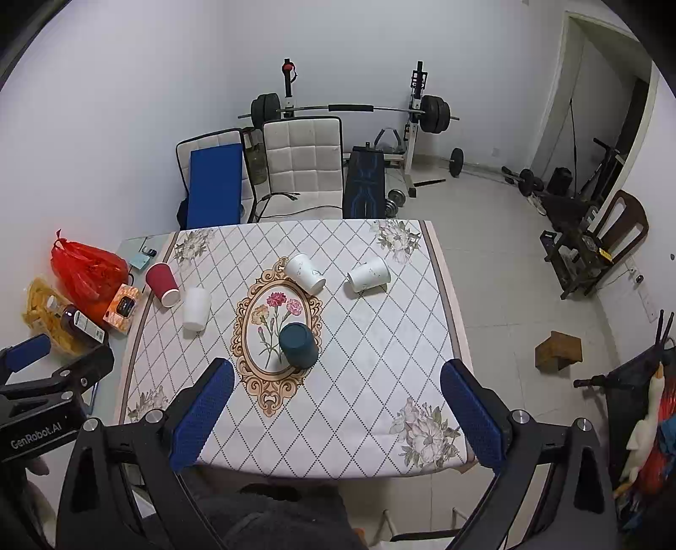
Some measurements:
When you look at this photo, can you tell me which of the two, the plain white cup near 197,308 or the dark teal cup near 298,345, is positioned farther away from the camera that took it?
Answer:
the plain white cup
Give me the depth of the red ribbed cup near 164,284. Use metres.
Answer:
0.594 m
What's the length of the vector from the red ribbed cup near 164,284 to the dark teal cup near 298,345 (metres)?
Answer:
0.433 m
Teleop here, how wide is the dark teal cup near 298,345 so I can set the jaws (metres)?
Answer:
0.065 m
